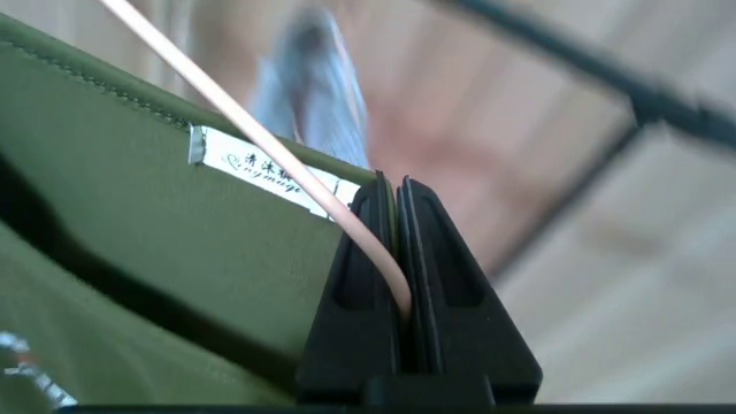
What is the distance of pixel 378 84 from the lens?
2.135 feet

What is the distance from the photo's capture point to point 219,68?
674 mm

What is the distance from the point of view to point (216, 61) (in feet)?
2.184

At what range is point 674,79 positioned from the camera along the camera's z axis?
1.837 feet

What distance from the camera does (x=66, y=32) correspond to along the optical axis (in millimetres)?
671

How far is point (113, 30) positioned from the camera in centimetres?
64.4
